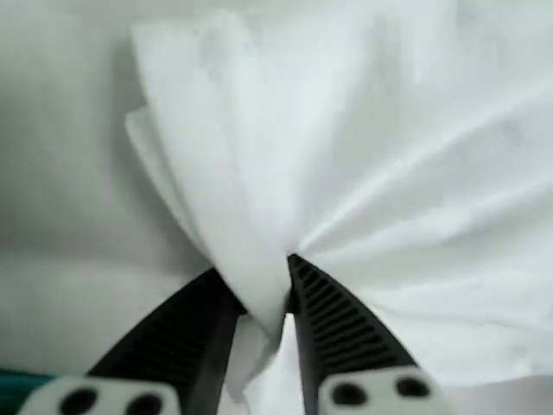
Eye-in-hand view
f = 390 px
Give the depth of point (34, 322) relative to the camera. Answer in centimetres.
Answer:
13.3 centimetres.
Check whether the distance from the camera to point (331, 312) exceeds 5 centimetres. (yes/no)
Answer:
Yes.
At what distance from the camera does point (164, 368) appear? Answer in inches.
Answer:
3.2 inches.
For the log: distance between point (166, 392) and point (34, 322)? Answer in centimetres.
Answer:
8.6 centimetres.
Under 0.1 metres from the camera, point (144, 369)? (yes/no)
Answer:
Yes.
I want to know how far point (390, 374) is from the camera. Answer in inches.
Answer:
3.1 inches.
